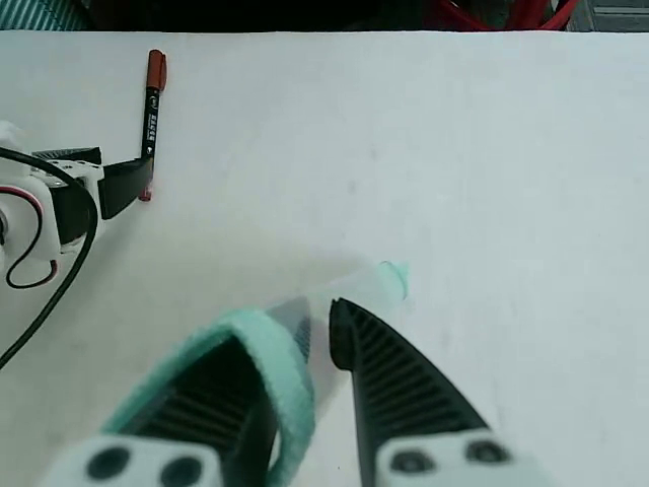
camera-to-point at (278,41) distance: 32.2 cm
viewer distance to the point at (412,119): 30.9 cm
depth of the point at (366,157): 30.3 cm
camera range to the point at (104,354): 27.8 cm
